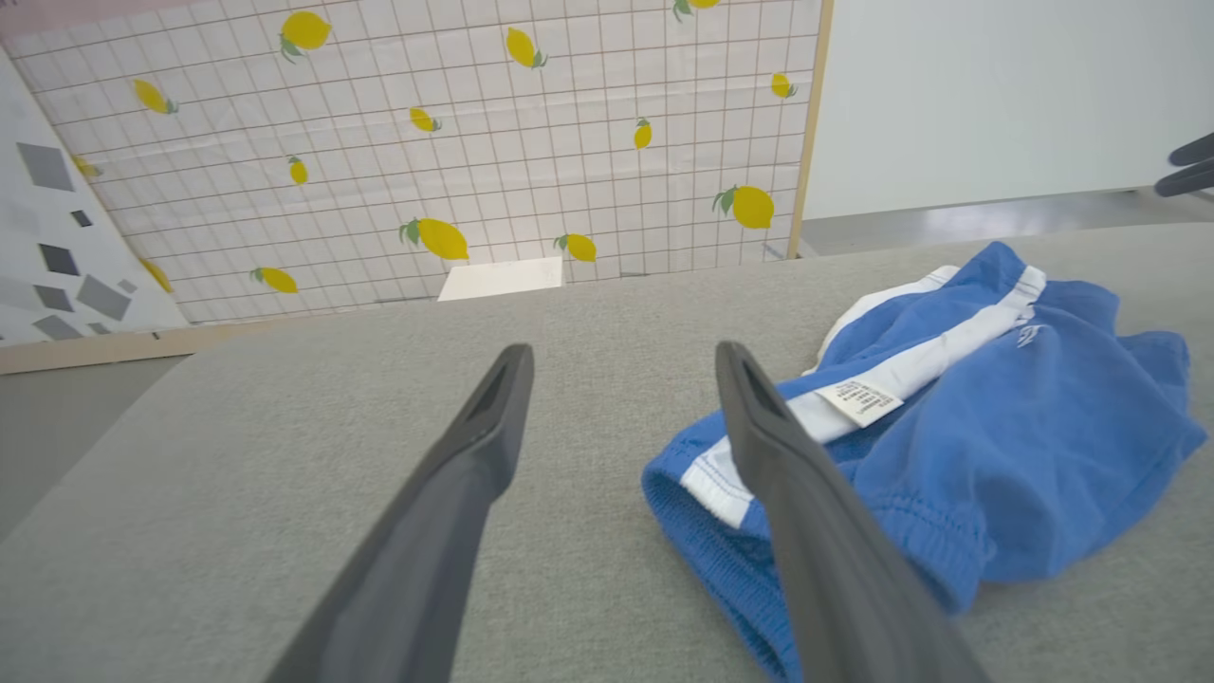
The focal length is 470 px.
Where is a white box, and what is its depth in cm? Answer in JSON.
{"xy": [502, 278], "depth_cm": 86.6}
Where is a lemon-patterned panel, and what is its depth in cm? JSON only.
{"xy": [455, 142], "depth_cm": 78.1}
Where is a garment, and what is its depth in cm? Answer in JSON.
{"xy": [996, 446], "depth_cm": 17.3}
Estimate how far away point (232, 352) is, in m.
0.39
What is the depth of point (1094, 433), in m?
0.20
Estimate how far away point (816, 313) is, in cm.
32.8
